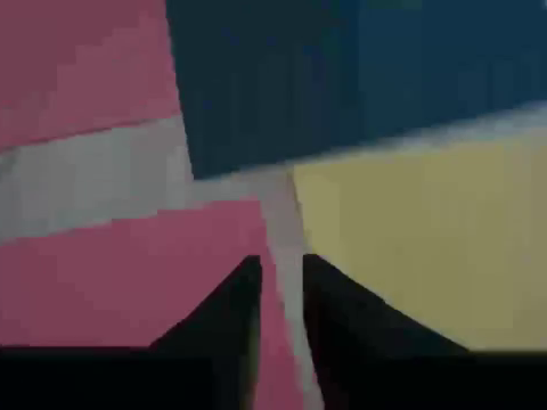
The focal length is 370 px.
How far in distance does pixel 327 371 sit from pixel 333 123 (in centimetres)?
21.3

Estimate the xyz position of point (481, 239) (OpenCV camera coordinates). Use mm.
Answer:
(123, 21, 230)

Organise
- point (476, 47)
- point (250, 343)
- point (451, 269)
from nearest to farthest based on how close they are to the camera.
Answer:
point (250, 343), point (451, 269), point (476, 47)

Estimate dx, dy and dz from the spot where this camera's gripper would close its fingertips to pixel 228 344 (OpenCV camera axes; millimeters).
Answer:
(-8, 3, -52)

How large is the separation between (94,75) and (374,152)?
0.748ft

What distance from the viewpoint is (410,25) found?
0.31 metres

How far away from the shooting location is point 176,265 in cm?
22.0

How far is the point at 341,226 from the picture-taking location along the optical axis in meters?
0.23

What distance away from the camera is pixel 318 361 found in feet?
0.28

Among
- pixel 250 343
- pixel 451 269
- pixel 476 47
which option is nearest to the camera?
pixel 250 343

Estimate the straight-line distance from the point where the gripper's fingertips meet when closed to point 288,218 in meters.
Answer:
0.13

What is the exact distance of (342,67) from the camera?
0.29m

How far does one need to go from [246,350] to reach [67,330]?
185 millimetres

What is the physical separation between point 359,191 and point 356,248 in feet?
0.13

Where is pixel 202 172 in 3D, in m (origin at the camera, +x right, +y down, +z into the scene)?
(-0.049, -0.022, 0.250)

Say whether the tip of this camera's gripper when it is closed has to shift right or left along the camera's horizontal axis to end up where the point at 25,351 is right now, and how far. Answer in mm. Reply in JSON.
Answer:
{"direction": "left", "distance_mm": 24}

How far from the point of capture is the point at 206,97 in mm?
279

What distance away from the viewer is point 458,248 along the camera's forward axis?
22.7cm

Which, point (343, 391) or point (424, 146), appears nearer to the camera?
point (343, 391)

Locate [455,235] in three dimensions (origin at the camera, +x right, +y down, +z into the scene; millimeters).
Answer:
(108, 18, 231)

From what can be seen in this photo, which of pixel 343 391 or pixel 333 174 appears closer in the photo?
pixel 343 391

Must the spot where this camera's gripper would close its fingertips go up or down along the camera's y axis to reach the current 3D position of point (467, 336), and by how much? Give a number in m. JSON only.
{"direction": "down", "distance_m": 0.051}

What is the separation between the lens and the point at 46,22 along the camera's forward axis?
319mm

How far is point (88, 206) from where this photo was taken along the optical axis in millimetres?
237

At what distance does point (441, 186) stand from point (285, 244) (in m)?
0.11

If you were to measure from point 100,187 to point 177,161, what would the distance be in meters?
0.06

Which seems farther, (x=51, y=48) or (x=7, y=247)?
(x=51, y=48)
